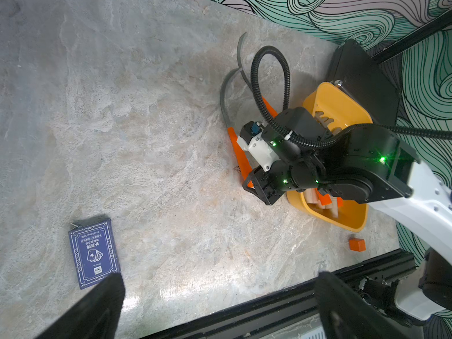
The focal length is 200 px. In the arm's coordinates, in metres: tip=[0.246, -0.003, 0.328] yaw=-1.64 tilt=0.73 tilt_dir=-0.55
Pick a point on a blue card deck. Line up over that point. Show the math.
Blue card deck: pixel (91, 239)
Where the gripper would land: (157, 222)
Offset right in the image ~ -0.108 m
Offset up in the image ~ -0.020 m
Image right, in the arm's axes = (cos(yaw), sin(yaw)) = (cos(-1.64), sin(-1.64)) = (-0.069, -0.998)
Image up, in the arm's axes = (-sin(yaw), cos(yaw)) = (0.998, -0.069)
Move = offset right * image right + offset up * image up = -0.108 * (-0.069, -0.998) + (-0.020) * (0.998, -0.069) = (-0.013, 0.109) m
New position = tip + move = (0.246, -0.003) + (-0.013, 0.109) = (0.233, 0.106) m
Length of the move = sqrt((-0.013)**2 + 0.109**2) = 0.110 m
Lined up before moving (within 0.02 m)? 0.110 >= 0.02, so no
